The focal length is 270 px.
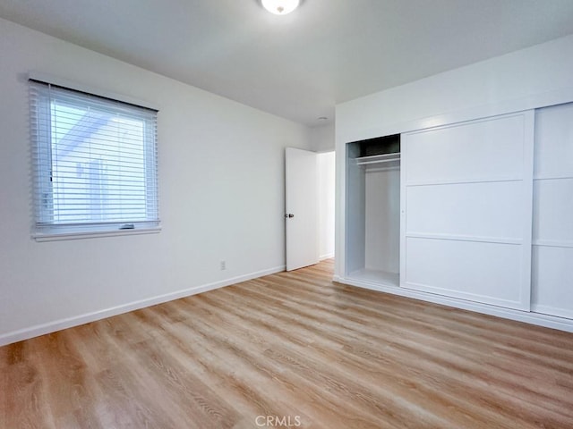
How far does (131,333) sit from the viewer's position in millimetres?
2381

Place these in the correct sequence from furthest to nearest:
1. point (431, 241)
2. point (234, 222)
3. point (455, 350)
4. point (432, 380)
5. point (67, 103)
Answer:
point (234, 222) > point (431, 241) > point (67, 103) > point (455, 350) > point (432, 380)

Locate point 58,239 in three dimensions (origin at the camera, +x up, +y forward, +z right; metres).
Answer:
(-0.23, 2.44, -2.10)

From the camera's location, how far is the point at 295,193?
15.5ft

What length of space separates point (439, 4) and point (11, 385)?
3.95 m

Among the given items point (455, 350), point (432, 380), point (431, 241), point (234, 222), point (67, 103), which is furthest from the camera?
point (234, 222)

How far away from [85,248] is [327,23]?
3.04 metres

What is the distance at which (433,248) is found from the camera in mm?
3176

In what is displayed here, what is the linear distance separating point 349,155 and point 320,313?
7.54 feet

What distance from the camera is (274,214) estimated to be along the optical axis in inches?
179

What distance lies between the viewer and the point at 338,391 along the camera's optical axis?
5.34 feet

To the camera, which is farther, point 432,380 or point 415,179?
point 415,179

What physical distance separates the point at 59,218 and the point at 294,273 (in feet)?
10.6

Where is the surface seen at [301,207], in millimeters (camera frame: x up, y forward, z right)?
(123, 4863, 271)

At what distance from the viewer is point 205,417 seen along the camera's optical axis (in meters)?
1.44

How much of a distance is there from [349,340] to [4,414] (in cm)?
223

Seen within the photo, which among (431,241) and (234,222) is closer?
(431,241)

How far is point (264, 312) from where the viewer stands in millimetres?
2871

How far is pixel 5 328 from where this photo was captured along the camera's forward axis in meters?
2.20

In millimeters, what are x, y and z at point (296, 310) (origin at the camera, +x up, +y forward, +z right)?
(-1056, 2912, 113)

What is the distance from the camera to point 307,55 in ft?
8.77

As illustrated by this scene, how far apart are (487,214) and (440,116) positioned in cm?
121

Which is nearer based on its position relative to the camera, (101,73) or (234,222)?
(101,73)
